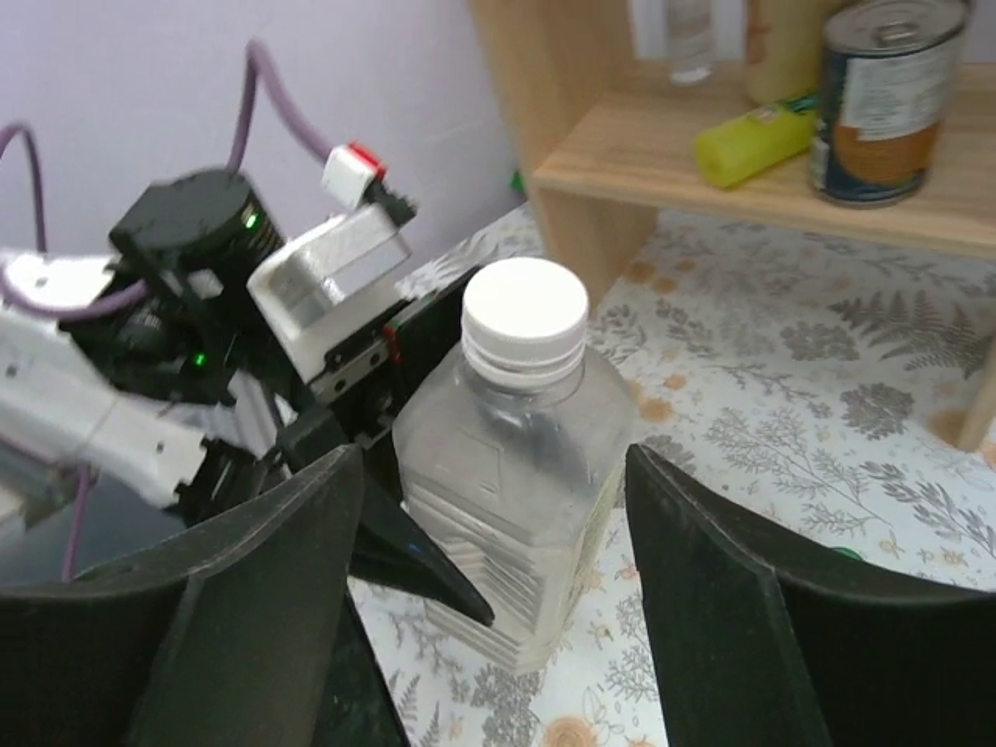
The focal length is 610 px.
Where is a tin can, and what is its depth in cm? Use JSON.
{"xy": [890, 50], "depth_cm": 33.0}
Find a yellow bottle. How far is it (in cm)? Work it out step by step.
Pixel: (763, 139)
Opposite edges: (749, 114), (771, 165)
Span in pixels = √((771 − 749)² + (165 − 114)²) = 56 px
True span ≈ 4.1 cm
Depth = focal length × true span / span in pixels = 610 × 4.1 / 56 = 44.7 cm
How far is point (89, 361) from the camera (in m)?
0.343
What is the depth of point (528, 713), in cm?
47.6
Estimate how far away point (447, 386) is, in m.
0.224
